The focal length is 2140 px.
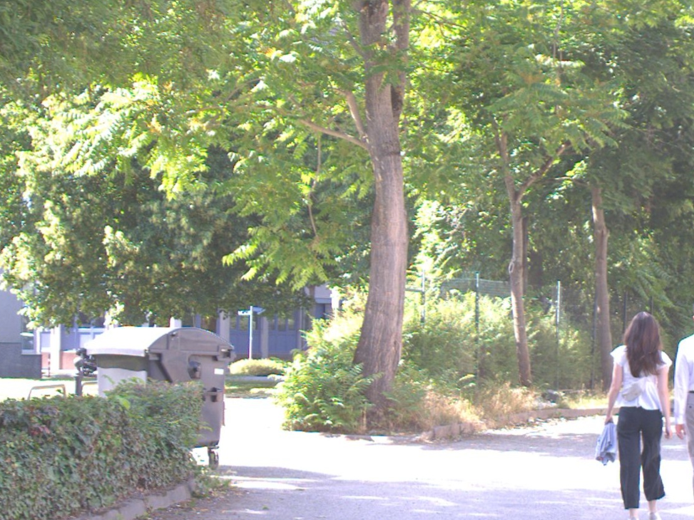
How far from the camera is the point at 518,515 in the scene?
17.3 m

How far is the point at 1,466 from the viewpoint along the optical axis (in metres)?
12.1

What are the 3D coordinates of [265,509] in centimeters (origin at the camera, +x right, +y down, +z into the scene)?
(-65, 198, 1705)

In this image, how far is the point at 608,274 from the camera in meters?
45.9

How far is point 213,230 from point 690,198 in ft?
30.0

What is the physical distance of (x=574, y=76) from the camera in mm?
26976

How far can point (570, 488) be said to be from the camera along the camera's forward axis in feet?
65.9

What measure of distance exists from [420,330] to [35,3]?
50.6 feet

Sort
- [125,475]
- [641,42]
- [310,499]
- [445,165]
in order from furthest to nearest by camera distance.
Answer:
[641,42], [445,165], [310,499], [125,475]

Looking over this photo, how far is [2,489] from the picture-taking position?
12305 millimetres

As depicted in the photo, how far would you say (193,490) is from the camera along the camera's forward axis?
1739 cm

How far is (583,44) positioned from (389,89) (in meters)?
4.65

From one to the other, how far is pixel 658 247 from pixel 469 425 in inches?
832

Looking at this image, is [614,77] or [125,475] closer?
[125,475]

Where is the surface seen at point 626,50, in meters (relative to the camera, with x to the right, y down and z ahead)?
(3.99, -2.97, 30.71)

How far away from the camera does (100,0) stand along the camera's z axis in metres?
13.4

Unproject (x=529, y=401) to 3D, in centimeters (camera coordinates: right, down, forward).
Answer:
(264, 203, 3094)

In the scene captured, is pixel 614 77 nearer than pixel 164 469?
No

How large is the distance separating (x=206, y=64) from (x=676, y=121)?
21192 millimetres

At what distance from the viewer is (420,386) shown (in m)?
26.9

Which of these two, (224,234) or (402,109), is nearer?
(402,109)

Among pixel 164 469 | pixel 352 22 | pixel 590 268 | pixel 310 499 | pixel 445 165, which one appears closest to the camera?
pixel 164 469

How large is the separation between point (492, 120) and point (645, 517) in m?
16.3
